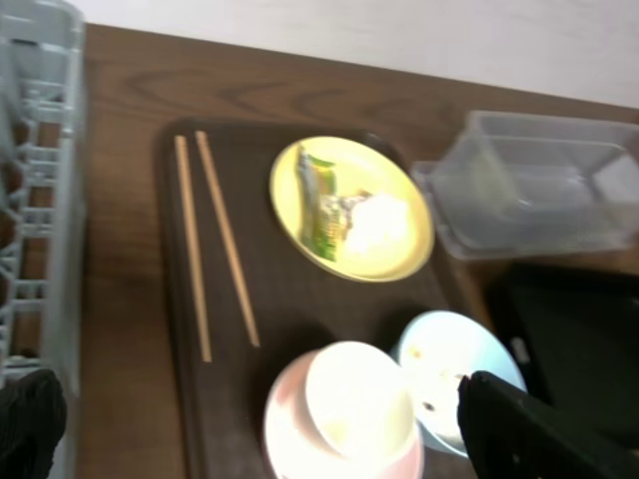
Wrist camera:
how far is it the plate located at 369,173 to the light blue bowl located at 440,330
Reply in plain English.

About 19.8 cm apart.

How far does the camera sit from the light blue bowl located at 440,330? Reply in plain English.

It's 40.4 cm away.

width of the plate located at 369,173? Reply in plain English.

About 18.7 cm, judging by the image.

What's the camera depth reading for the wooden chopstick located at 226,232? Reply in plain English.

I'd estimate 41.6 cm.

